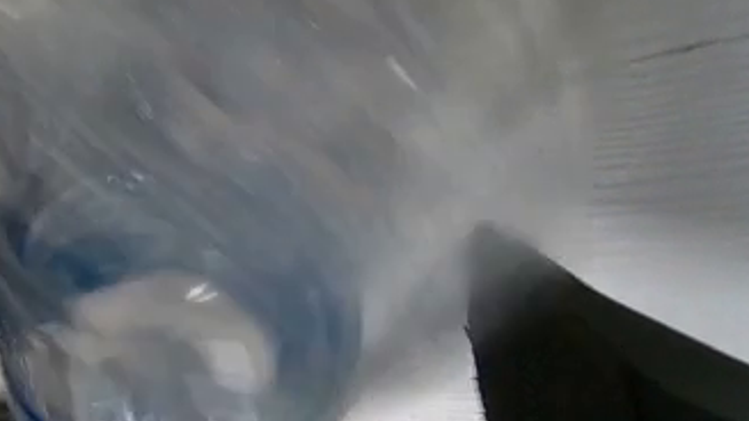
[request] Fingertips to the bottle: how far?
[reply] 26 millimeters
